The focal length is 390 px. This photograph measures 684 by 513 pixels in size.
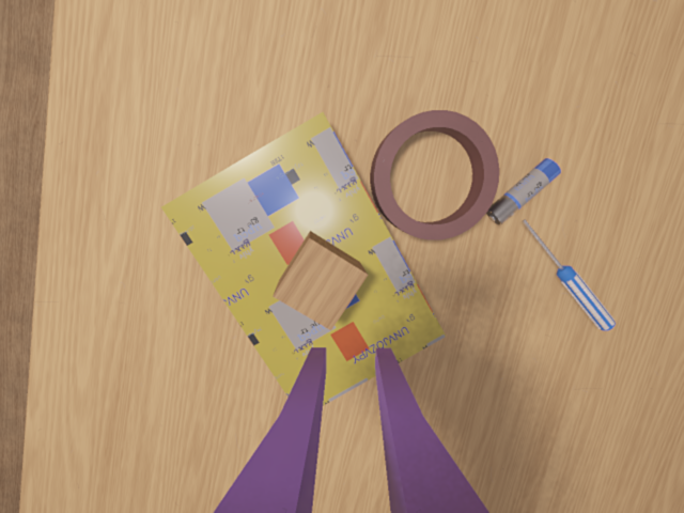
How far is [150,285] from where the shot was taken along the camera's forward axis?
0.329 metres

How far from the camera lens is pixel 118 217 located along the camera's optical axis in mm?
317

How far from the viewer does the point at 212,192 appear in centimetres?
28.4

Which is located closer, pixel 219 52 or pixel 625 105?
pixel 219 52

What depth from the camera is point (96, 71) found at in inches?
11.68

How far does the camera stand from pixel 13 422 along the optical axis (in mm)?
1006

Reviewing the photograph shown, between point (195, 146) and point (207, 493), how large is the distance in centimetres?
31.9

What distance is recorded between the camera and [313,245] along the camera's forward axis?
0.820ft

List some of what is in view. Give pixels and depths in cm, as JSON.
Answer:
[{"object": "screwdriver", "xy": [579, 290], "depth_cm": 34.1}, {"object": "battery", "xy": [524, 191], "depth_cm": 31.9}, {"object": "book", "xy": [267, 232], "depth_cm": 29.2}, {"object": "block", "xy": [320, 281], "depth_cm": 25.5}]

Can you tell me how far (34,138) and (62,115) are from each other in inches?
30.87

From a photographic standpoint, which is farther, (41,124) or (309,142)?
(41,124)

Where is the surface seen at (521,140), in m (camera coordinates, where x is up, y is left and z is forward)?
(0.099, -0.153, 0.329)

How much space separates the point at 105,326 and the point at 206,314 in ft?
0.284

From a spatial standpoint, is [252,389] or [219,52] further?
[252,389]

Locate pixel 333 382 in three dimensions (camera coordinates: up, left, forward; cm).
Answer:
(-10.3, 0.7, 31.7)

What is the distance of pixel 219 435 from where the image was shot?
0.358m

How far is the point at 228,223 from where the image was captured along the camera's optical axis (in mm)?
289

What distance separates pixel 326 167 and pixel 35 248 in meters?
0.976
